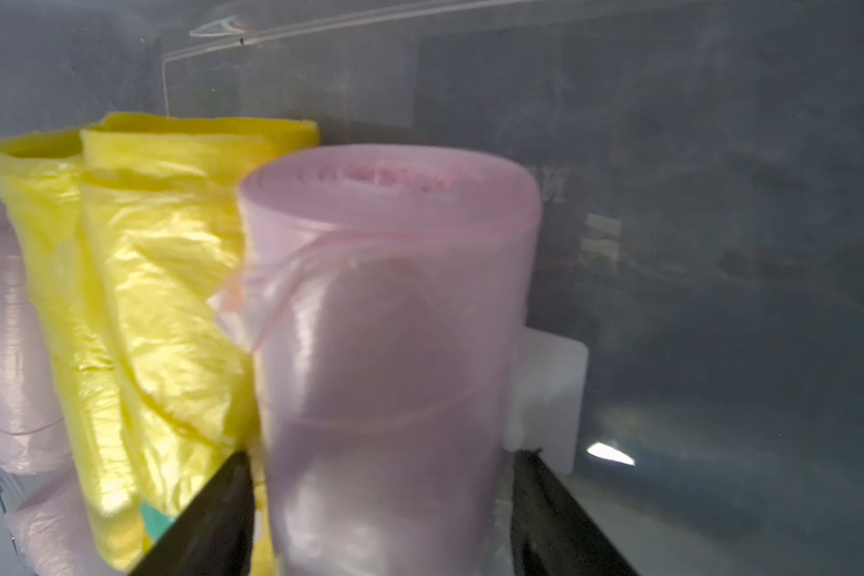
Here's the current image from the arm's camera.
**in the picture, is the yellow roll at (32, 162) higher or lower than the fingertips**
higher

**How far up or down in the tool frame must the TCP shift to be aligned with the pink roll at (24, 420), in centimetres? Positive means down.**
8.2

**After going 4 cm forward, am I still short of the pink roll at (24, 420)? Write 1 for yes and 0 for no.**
1

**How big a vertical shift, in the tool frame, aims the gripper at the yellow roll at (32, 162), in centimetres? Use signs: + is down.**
-5.7

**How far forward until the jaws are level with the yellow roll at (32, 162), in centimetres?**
3.6

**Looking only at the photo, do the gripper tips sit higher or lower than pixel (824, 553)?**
higher

